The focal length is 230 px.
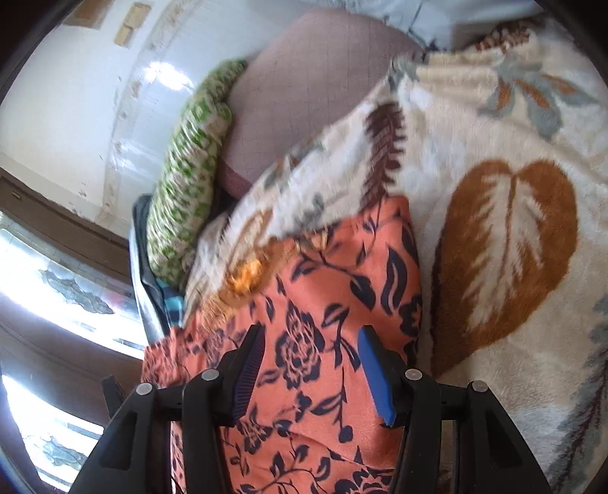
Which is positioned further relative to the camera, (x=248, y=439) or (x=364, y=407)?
(x=248, y=439)

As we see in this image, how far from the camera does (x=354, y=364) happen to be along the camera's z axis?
0.132 metres

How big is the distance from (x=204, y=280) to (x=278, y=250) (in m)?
0.300

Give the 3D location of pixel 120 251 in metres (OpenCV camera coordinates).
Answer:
(-1.045, -0.092, 0.987)

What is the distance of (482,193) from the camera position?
130mm

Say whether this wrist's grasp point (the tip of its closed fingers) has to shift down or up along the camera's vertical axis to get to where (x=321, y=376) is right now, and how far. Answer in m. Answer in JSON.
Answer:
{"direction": "down", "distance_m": 0.040}

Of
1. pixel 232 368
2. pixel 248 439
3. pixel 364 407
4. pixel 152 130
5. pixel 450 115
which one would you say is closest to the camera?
pixel 232 368

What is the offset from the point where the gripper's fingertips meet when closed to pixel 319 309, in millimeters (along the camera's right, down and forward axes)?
(7, -7, 35)

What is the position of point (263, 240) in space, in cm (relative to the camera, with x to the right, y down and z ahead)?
(-7.0, -4.2, 35.4)

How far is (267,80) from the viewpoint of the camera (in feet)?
1.066

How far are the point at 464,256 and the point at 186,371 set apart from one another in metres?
0.448

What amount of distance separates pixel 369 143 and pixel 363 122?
0.036m

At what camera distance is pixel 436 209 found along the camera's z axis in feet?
0.522

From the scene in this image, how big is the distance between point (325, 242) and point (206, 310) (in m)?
0.261

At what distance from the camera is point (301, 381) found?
170mm

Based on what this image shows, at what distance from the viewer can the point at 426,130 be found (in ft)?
0.609

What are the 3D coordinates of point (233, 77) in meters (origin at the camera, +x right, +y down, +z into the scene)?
(-0.181, -0.461, 0.404)

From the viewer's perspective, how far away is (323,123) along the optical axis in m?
0.358

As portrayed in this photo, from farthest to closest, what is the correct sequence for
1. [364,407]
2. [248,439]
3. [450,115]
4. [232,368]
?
1. [248,439]
2. [450,115]
3. [364,407]
4. [232,368]

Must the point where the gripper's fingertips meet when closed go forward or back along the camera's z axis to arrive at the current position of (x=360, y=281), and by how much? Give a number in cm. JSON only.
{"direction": "forward", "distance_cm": 2.5}

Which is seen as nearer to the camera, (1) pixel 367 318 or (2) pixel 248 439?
(1) pixel 367 318

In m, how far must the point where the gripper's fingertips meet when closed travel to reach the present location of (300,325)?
0.060

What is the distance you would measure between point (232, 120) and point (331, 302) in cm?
42.3

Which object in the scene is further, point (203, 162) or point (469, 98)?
point (203, 162)

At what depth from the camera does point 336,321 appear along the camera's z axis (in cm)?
14.9

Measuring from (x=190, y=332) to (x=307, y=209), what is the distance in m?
0.325

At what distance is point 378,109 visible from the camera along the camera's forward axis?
0.233m
